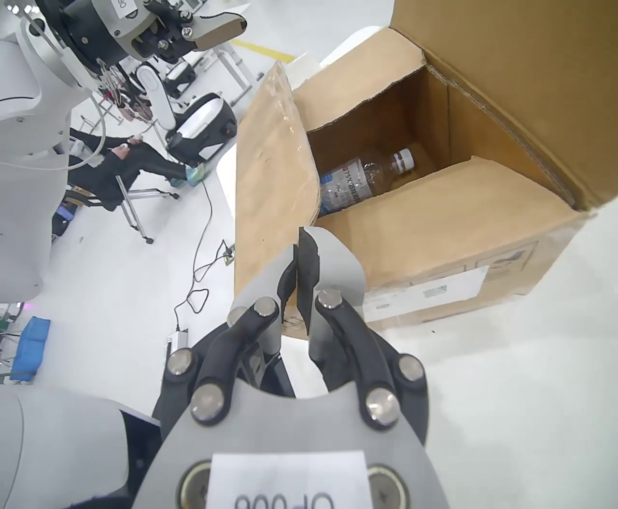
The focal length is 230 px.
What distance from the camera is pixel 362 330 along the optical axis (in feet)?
0.246

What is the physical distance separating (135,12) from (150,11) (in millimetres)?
12

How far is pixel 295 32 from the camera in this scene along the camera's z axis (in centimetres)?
243.5

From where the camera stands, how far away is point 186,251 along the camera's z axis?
173.1 centimetres

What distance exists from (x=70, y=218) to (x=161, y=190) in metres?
2.507

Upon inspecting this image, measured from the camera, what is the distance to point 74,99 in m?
0.212

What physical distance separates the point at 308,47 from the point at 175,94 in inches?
79.55

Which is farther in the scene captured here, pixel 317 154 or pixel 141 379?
pixel 141 379

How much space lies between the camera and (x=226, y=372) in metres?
0.064

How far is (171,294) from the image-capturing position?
63.41 inches

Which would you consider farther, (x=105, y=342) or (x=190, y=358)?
(x=105, y=342)

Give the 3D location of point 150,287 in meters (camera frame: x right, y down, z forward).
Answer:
(-1.149, 0.305, 1.783)

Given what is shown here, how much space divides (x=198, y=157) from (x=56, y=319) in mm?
2516

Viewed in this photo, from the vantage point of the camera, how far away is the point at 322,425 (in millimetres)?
54

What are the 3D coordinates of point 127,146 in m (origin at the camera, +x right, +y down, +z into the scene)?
(-1.293, -0.768, 1.701)

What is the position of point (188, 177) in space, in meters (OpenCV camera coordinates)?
(-0.977, -0.621, 2.029)

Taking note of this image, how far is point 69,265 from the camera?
116.25 inches

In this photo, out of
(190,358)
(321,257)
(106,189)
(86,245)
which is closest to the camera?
(190,358)

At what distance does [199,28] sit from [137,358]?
190.0cm

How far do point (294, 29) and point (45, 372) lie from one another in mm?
4518

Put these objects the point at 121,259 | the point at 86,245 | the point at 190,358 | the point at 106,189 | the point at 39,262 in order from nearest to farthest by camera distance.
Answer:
the point at 190,358 < the point at 39,262 < the point at 106,189 < the point at 121,259 < the point at 86,245

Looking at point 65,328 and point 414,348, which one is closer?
point 414,348

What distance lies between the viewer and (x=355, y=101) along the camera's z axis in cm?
23.0
